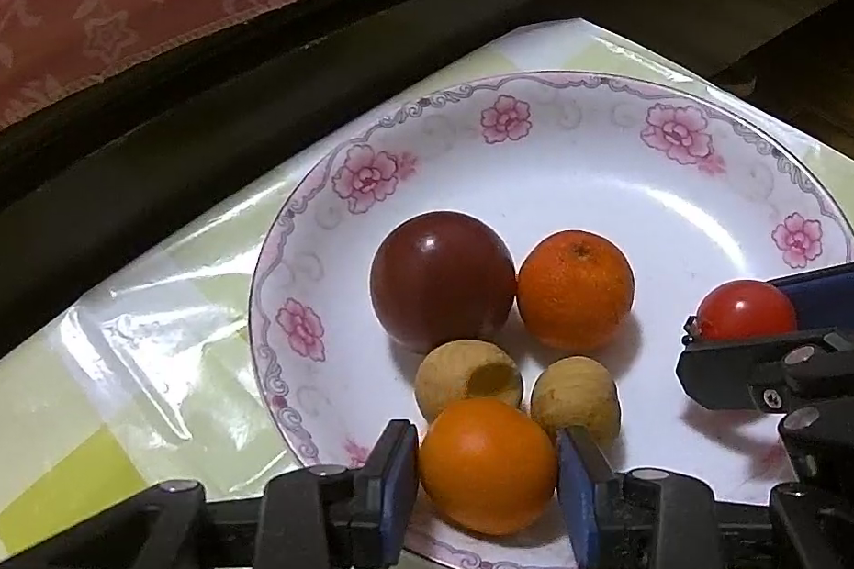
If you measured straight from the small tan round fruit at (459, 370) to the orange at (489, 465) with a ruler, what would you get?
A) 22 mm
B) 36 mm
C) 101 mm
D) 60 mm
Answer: B) 36 mm
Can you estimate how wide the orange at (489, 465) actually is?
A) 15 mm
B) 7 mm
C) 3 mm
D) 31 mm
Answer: D) 31 mm
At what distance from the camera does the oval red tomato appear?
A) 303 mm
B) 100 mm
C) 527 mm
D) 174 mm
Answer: D) 174 mm
